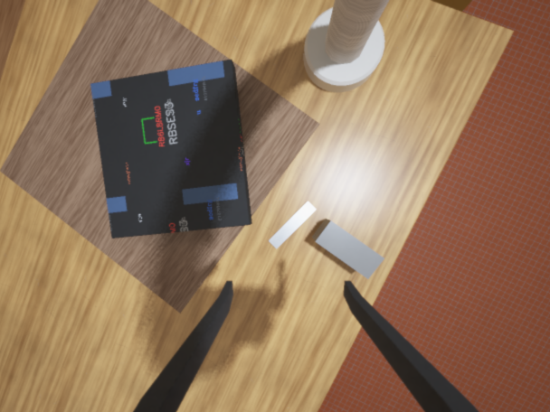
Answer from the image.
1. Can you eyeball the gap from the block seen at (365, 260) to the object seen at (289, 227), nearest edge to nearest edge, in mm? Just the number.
17
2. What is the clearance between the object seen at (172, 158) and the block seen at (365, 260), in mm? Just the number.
79
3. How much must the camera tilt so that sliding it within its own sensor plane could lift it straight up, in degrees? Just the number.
87
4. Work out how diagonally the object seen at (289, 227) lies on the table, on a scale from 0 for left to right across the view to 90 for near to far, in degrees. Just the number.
46
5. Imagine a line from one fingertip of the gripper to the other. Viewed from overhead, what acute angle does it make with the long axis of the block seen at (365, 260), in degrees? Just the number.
36
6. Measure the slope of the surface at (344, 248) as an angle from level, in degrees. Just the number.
0
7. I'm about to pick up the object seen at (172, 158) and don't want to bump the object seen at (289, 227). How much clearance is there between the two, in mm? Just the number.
31
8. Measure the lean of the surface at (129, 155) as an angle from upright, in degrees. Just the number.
90
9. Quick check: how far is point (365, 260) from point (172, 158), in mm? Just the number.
261
